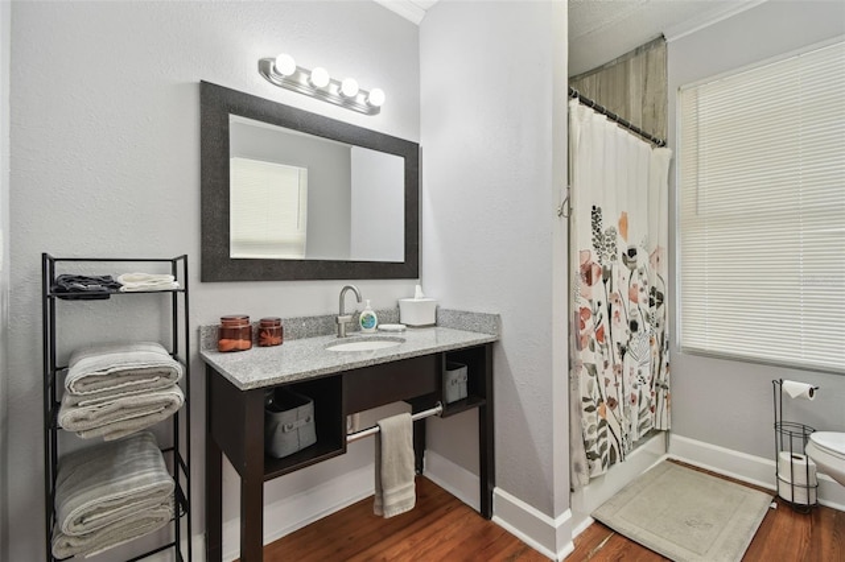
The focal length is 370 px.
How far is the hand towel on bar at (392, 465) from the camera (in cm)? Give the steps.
Edges: (394, 415), (394, 516)
Real size ≈ 38.0 cm
Size in the image = 516 - 415 = 101 px
Distance from the camera = focal length × real size / size in the image = 370 × 38.0 / 101 = 139.2 cm
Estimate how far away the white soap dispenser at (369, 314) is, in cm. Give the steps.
Edges: (367, 299), (367, 333)
Real size ≈ 16.5 cm
Size in the image = 333 - 299 = 34 px
Distance from the camera = focal length × real size / size in the image = 370 × 16.5 / 34 = 179.6 cm
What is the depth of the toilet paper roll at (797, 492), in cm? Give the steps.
Edges: (777, 489), (817, 496)
Real size ≈ 19.0 cm
Size in the image = √((817 - 777)² + (496 - 489)²) = 41 px
Distance from the camera = focal length × real size / size in the image = 370 × 19.0 / 41 = 171.5 cm
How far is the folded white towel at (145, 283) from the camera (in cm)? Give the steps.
Edges: (116, 282), (179, 282)
Real size ≈ 19.6 cm
Size in the image = 179 - 116 = 63 px
Distance from the camera = focal length × real size / size in the image = 370 × 19.6 / 63 = 115.1 cm
